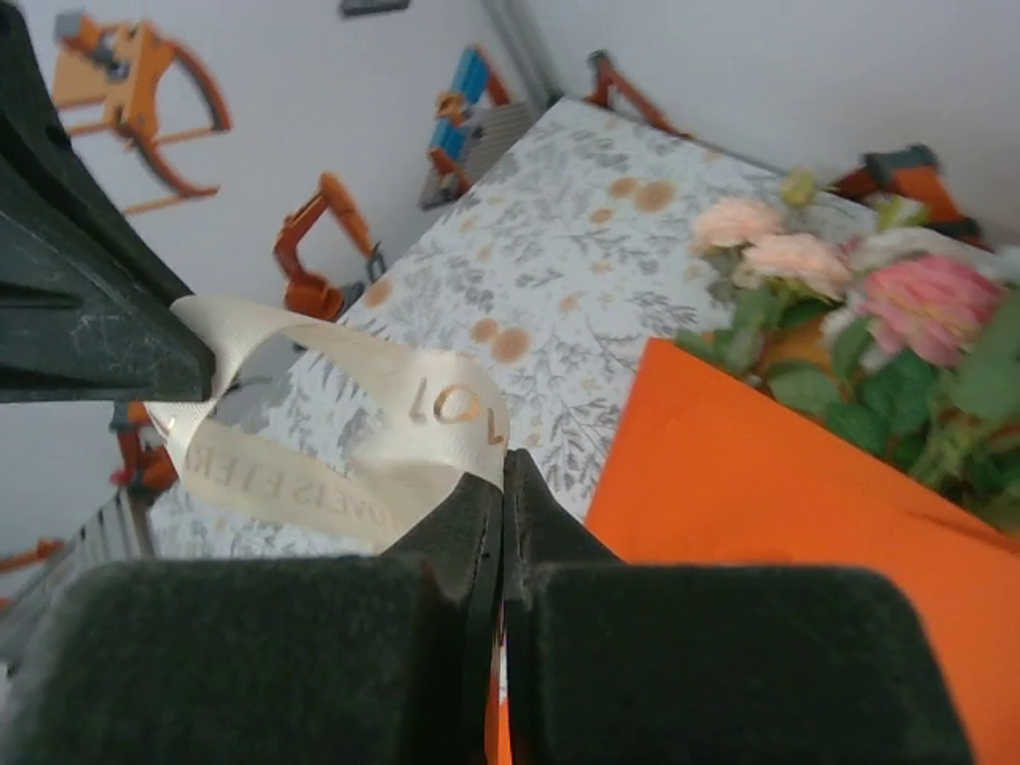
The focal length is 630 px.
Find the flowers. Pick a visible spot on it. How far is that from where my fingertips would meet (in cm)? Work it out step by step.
Where the fingertips would meet: pixel (505, 460), depth ≈ 14.9 cm
Flowers: pixel (893, 305), depth ≈ 36.8 cm
Ahead = object depth - fingertip depth = 36.8 - 14.9 = 21.9 cm
Right of the fingertips ≈ 22.7 cm
Down from the fingertips ≈ -6.3 cm
Straight-line distance = √(ahead² + right² + down²) = √(21.9² + 22.7² + (-6.3)²) = 32.2 cm
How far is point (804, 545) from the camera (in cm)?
35.8
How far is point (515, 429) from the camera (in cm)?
55.3
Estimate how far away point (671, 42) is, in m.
0.562
